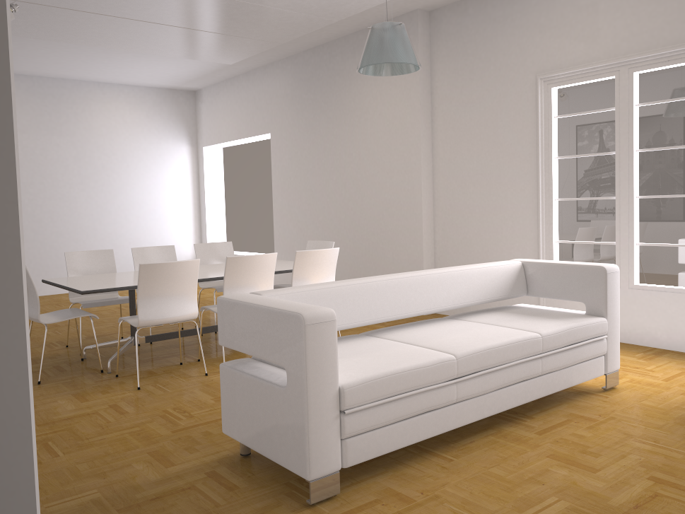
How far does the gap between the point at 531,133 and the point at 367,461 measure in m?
4.15

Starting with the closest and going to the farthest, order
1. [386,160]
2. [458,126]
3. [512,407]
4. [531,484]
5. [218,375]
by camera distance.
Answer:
[531,484]
[512,407]
[218,375]
[458,126]
[386,160]

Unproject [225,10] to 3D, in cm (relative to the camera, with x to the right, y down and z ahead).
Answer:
(-120, -252, 635)

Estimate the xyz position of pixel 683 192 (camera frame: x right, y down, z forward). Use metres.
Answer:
(2.82, -0.53, 5.18)

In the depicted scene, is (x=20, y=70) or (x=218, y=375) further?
(x=20, y=70)

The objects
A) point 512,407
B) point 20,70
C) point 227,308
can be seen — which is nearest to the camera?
point 227,308

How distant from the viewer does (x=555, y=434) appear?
3.50m

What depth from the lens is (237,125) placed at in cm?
1040

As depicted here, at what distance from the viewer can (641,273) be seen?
217 inches

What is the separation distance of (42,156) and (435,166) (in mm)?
6515

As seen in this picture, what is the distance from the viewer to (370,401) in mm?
2880

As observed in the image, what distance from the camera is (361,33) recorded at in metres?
7.81

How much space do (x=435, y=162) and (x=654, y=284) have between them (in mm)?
2775

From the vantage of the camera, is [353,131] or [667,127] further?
[353,131]

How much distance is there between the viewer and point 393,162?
754 cm

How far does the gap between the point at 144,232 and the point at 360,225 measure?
4.79 metres

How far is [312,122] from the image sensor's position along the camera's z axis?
875cm

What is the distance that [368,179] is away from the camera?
7913 mm

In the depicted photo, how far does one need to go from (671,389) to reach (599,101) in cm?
272

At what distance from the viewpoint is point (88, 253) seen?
629cm

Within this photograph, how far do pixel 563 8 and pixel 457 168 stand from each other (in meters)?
1.94

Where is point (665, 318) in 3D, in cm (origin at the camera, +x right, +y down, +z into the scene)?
(274, 52, 533)

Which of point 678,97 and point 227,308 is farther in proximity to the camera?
point 678,97
